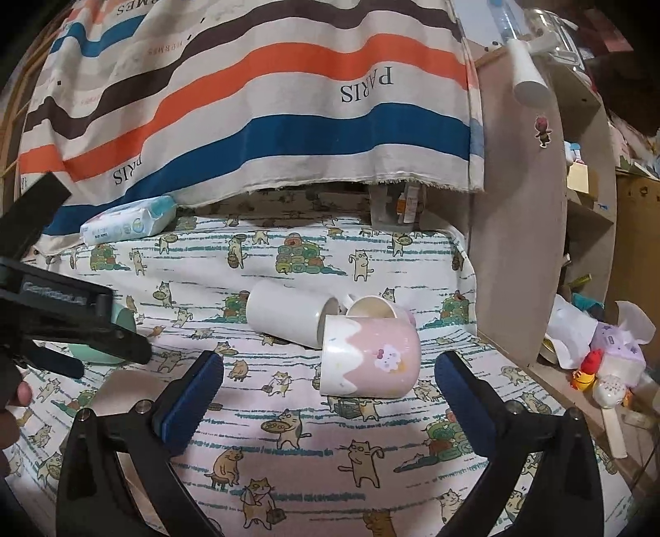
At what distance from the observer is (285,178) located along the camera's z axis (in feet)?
1.118

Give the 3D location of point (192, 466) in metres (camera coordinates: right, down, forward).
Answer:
(-0.110, 0.152, 0.140)

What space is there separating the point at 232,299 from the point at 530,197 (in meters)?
0.490

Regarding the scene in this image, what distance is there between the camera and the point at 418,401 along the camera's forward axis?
9.40 inches

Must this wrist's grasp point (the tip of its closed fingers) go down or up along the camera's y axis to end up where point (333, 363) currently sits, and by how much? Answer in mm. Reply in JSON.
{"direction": "down", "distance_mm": 37}

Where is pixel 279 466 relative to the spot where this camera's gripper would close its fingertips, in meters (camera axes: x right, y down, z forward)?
(-0.041, 0.111, 0.028)

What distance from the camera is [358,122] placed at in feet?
1.174

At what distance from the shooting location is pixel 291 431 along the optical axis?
19.7 centimetres

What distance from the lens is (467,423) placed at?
0.240 ft

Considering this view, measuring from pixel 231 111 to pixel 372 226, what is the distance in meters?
0.317

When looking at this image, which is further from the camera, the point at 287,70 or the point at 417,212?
the point at 417,212

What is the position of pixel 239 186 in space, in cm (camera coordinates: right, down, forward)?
(-14.0, -14.3, 35.8)

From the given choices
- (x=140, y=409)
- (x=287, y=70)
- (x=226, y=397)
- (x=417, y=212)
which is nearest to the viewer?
(x=140, y=409)

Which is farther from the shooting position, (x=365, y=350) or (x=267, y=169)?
(x=267, y=169)

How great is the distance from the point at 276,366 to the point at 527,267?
14.46 inches

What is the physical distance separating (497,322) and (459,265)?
0.131 m

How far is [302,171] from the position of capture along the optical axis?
1.149 ft

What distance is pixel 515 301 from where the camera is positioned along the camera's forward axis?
0.304m

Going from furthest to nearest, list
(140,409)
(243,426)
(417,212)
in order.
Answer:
(417,212) → (243,426) → (140,409)

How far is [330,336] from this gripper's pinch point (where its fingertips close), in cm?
9.3

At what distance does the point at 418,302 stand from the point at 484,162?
0.887ft

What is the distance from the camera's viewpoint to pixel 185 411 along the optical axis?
0.071 metres

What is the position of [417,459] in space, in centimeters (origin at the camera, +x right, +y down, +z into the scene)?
(7.4, 15.2, 16.4)

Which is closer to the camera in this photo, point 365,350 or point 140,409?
point 140,409

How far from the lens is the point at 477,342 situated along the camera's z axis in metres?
0.350

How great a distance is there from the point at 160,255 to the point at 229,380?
250 millimetres

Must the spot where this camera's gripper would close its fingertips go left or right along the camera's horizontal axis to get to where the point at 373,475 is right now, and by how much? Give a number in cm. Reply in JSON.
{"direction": "right", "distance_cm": 3.3}
